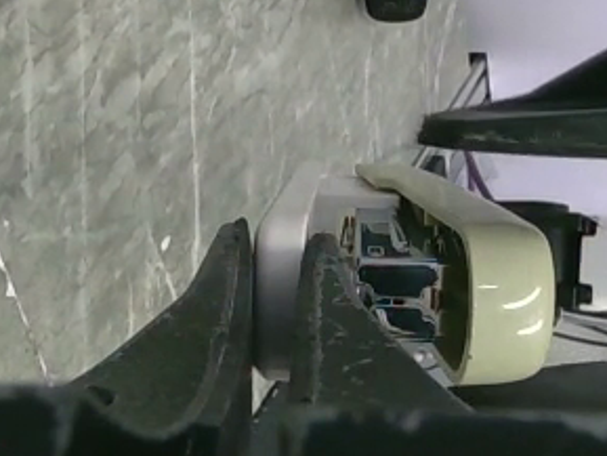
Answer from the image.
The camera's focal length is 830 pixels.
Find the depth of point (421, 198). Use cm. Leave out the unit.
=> 15.3
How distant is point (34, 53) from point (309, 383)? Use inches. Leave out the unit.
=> 9.7
